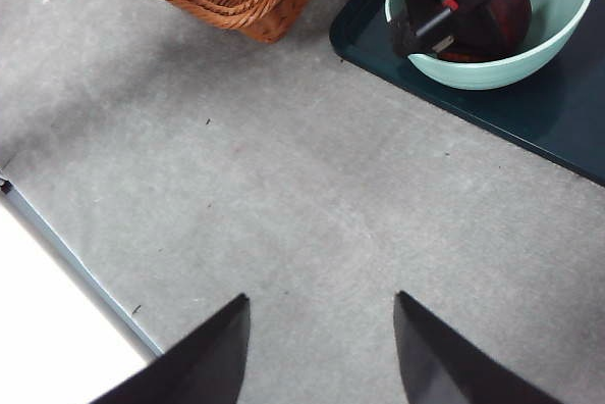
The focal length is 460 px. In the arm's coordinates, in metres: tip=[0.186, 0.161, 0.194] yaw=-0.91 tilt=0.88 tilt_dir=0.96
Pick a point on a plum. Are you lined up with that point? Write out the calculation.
Plum: at (505, 0)
Where the gripper would land, going straight down: (417, 370)
Error right in the image ≈ 0.077 m
Error up in the image ≈ 0.193 m
Image right, in the arm's axes = (cos(yaw), sin(yaw)) = (cos(-0.91), sin(-0.91)) = (0.614, -0.790)
Image up, in the arm's axes = (-sin(yaw), cos(yaw)) = (0.790, 0.614)
Move = error right × image right + error up × image up = 0.077 × (0.614, -0.790) + 0.193 × (0.790, 0.614) = (0.200, 0.058) m
New position = tip + move = (0.186, 0.161) + (0.200, 0.058) = (0.386, 0.219) m
Distance to move = √(0.200² + 0.058²) = 0.208 m
Lined up (within 0.02 m)? 0.208 ≥ 0.02, so no
